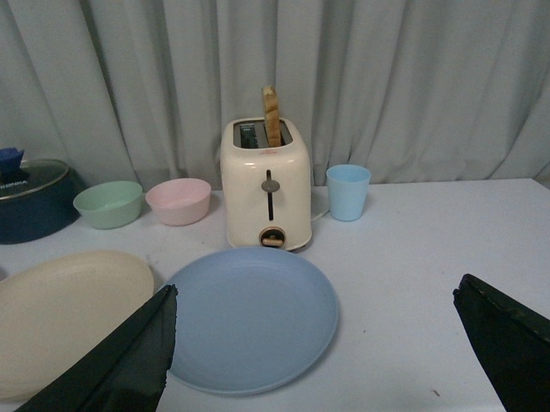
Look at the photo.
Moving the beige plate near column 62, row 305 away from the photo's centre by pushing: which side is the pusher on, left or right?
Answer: right
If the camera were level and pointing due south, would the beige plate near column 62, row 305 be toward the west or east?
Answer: east
